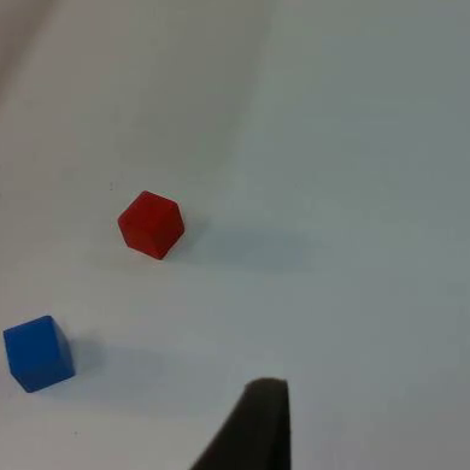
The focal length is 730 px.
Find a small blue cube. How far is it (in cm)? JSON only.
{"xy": [39, 352], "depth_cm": 41.6}
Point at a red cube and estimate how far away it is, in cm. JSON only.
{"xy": [151, 225], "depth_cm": 47.7}
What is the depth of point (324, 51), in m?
0.637
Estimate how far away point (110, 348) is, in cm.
45.1
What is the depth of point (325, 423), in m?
0.414
